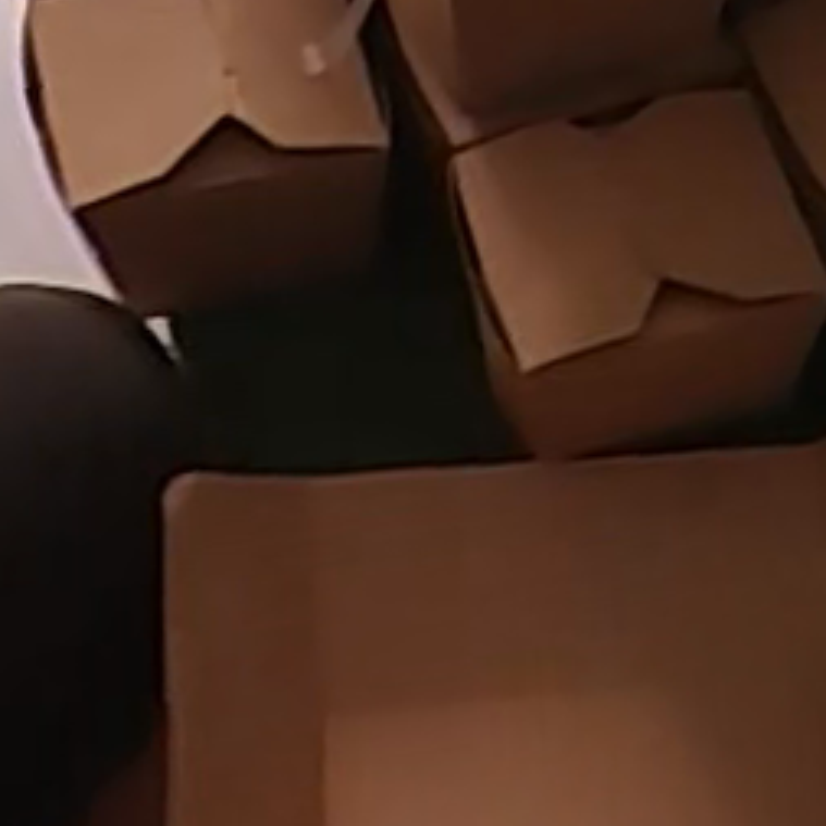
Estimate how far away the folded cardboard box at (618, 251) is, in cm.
62.1
